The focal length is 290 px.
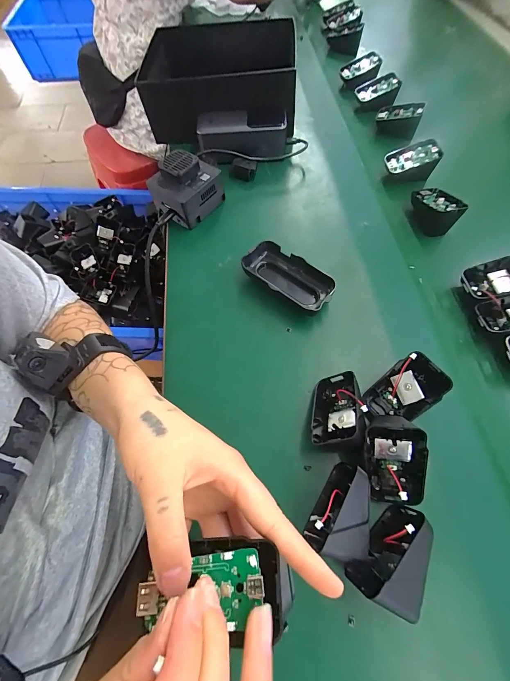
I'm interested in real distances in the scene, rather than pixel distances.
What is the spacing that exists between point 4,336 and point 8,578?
0.635ft

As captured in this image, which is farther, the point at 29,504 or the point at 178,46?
the point at 178,46

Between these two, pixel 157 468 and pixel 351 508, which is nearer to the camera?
pixel 157 468

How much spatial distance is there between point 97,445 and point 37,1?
5.617ft

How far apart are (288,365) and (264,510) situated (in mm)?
168

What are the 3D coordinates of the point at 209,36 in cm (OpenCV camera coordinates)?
(-7.7, -52.3, 50.7)

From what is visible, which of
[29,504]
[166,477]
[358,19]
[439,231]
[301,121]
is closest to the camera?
[166,477]

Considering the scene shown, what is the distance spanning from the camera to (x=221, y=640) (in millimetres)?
126

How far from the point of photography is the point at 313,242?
407 mm

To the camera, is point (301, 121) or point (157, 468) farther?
point (301, 121)

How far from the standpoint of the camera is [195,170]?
0.390m

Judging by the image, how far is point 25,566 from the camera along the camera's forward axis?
0.817ft

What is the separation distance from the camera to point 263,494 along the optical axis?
174 mm

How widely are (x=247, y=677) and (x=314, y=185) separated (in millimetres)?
500

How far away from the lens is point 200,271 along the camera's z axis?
0.370 meters

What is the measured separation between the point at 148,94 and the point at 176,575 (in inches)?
22.16

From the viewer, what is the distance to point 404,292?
368 millimetres

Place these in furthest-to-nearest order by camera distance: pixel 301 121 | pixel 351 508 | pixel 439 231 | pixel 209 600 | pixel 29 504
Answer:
pixel 301 121 → pixel 439 231 → pixel 29 504 → pixel 351 508 → pixel 209 600

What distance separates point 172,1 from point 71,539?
1009 mm

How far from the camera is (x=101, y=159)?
0.905m

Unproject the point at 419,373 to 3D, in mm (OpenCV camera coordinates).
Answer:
(150, 30, 268)

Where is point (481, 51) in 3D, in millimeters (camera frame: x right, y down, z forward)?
(556, -709, 722)

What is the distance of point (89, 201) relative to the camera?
0.724 meters
